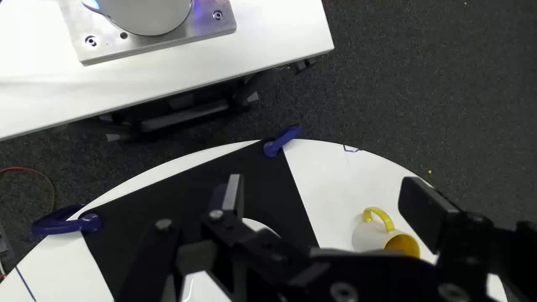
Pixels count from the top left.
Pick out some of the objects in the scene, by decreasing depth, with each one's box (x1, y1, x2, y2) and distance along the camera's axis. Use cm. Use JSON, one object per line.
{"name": "black mat", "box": [85, 142, 318, 297], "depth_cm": 54.6}
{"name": "white and yellow mug", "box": [352, 207, 420, 258], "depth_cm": 54.2}
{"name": "blue clamp", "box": [263, 124, 302, 157], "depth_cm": 53.2}
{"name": "blue clamp", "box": [32, 204, 101, 235], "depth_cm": 45.3}

